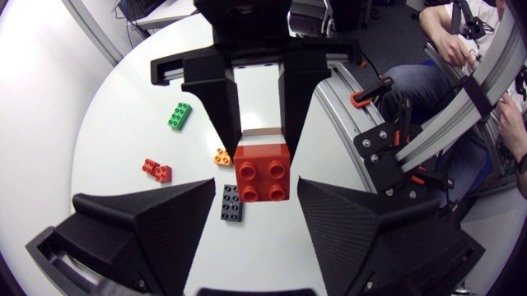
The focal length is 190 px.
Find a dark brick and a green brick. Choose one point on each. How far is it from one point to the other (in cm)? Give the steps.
Dark brick: pixel (232, 202), depth ≈ 29.6 cm
Green brick: pixel (179, 115), depth ≈ 40.1 cm
Gap across the image ≈ 20.7 cm
Depth gap = 40.1 - 29.6 = 10.5 cm
Total distance = √(gap across the image² + depth gap²) = √(20.7² + 10.5²) = 23.2 cm
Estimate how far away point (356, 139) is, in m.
0.27
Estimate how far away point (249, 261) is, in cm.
26.3
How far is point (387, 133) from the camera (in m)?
0.26
